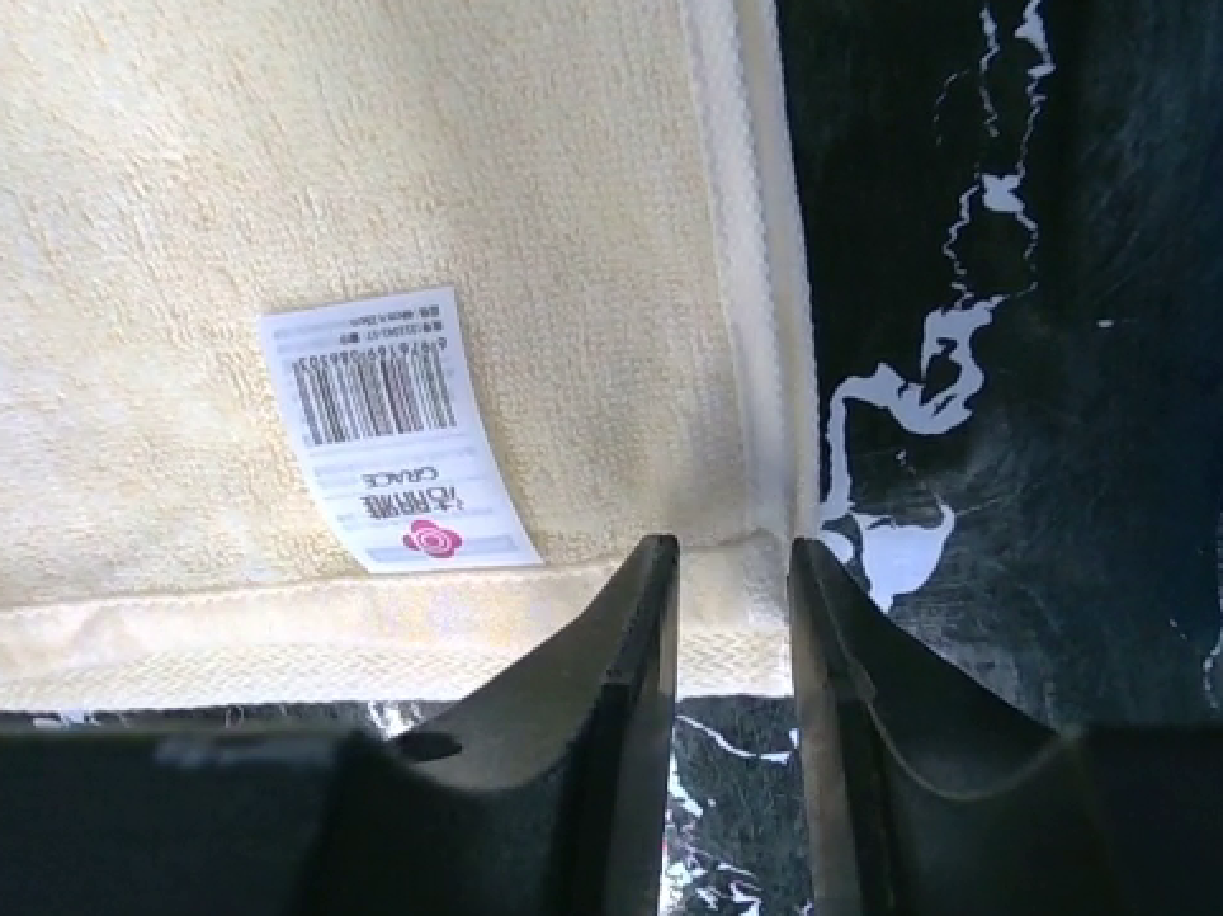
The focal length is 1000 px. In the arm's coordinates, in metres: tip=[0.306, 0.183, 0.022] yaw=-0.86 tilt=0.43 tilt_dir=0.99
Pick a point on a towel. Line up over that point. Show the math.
Towel: at (285, 62)
Going straight down, the gripper lands at: (734, 552)
Error right in the image: about -0.051 m
Error up in the image: about 0.072 m
Image right, in the arm's axes = (cos(yaw), sin(yaw)) = (cos(-0.86), sin(-0.86)) = (0.652, -0.758)
Image up, in the arm's axes = (-sin(yaw), cos(yaw)) = (0.758, 0.652)
Move = error right * image right + error up * image up = -0.051 * (0.652, -0.758) + 0.072 * (0.758, 0.652) = (0.021, 0.086) m
Goal = tip + move = (0.306, 0.183) + (0.021, 0.086) = (0.327, 0.269) m
Length of the move = sqrt(0.021^2 + 0.086^2) = 0.089 m
Lined up before moving (within 0.02 m)? 0.089 >= 0.02, so no
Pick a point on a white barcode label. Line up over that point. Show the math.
White barcode label: at (369, 374)
Going straight down, the gripper lands at: (734, 552)
Error right in the image: about -0.050 m
Error up in the image: about 0.031 m
Image right, in the arm's axes = (cos(yaw), sin(yaw)) = (cos(-0.86), sin(-0.86)) = (0.652, -0.758)
Image up, in the arm's axes = (-sin(yaw), cos(yaw)) = (0.758, 0.652)
Move = error right * image right + error up * image up = -0.050 * (0.652, -0.758) + 0.031 * (0.758, 0.652) = (-0.009, 0.058) m
Goal = tip + move = (0.306, 0.183) + (-0.009, 0.058) = (0.297, 0.241) m
Length of the move = sqrt((-0.009)^2 + 0.058^2) = 0.059 m
Lined up before moving (within 0.02 m)? 0.059 >= 0.02, so no
